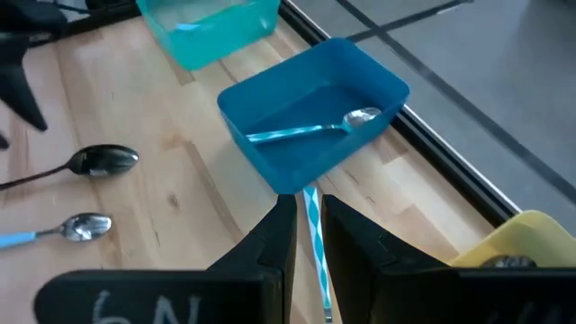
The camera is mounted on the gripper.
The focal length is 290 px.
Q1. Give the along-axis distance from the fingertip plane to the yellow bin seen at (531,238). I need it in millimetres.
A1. Looks like 111 mm.

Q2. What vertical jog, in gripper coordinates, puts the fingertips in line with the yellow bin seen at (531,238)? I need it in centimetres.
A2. The up/down offset of the yellow bin seen at (531,238) from the tool axis, in the tool frame, is 9.3 cm down.

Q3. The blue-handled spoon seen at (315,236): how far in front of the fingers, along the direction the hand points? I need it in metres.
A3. Roughly 0.144 m ahead of the tips.

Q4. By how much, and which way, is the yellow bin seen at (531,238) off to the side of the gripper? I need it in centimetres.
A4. 19.7 cm to the right to line up with the yellow bin seen at (531,238).

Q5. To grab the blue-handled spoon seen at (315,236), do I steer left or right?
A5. Right, judging by the image.

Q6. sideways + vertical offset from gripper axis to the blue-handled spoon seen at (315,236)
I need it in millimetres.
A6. To line the gripper up with the blue-handled spoon seen at (315,236) in its own frame, it should move 17 mm to the right and 114 mm down.

